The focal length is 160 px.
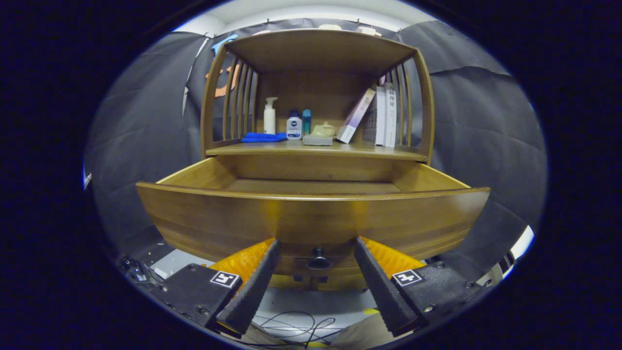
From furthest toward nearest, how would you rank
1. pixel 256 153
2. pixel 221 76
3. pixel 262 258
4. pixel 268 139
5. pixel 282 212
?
pixel 221 76
pixel 268 139
pixel 256 153
pixel 282 212
pixel 262 258

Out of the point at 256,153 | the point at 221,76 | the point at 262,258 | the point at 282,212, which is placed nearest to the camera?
the point at 262,258

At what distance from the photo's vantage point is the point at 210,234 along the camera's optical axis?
5.44 inches

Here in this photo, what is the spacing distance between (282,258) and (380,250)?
0.343 ft

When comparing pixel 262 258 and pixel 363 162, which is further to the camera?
pixel 363 162

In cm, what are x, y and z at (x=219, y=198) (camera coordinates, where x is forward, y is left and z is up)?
(12.3, 8.8, -2.3)

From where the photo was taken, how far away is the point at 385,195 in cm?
12.9

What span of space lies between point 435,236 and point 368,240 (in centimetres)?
11.8

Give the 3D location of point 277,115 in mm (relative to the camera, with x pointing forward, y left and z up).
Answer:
(609, 161, 298)

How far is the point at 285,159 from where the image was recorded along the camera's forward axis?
16.56 inches

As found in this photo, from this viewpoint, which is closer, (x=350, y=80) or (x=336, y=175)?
(x=336, y=175)

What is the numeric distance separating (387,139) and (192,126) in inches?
50.13

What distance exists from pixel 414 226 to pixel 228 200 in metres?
0.191

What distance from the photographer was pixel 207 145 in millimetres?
316

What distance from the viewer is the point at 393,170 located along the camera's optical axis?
43.3 centimetres

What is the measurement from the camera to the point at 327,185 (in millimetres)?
420

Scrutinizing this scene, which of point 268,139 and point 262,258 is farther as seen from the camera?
point 268,139

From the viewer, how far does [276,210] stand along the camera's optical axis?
0.127 m

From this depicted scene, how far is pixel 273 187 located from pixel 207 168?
7.08 inches

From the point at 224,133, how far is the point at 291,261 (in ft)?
1.404

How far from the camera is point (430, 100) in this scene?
0.254 meters

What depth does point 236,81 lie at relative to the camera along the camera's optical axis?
14.98 inches

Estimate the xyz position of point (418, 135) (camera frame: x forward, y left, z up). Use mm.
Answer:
(833, -682, 313)
